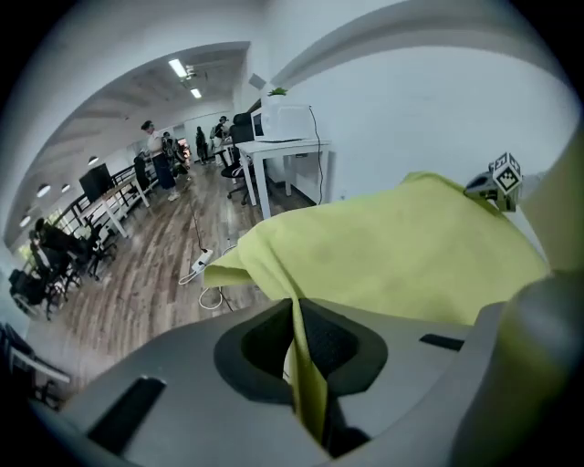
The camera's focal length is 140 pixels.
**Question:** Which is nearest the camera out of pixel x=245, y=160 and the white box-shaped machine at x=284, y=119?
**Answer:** the white box-shaped machine at x=284, y=119

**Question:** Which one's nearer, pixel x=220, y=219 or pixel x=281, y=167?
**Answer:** pixel x=220, y=219

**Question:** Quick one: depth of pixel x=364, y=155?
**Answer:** ~73.5 centimetres

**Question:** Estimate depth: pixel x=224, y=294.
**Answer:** ~83.0 centimetres

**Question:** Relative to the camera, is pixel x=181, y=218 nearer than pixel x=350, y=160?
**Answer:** no

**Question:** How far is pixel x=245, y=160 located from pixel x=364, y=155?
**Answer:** ~115.8 centimetres

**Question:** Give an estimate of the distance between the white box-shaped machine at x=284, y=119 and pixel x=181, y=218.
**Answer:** ~181.1 centimetres

